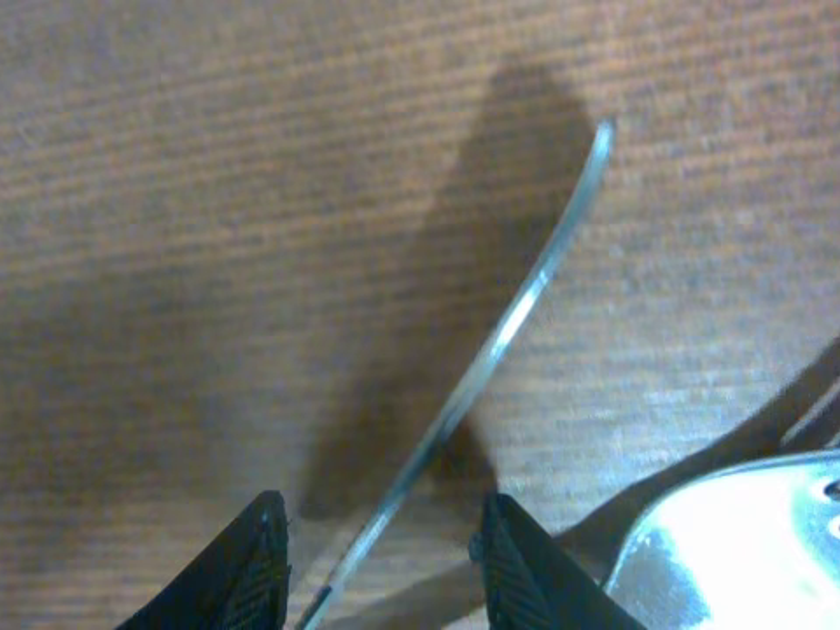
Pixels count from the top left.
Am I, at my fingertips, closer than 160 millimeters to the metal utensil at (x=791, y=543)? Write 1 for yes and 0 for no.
1
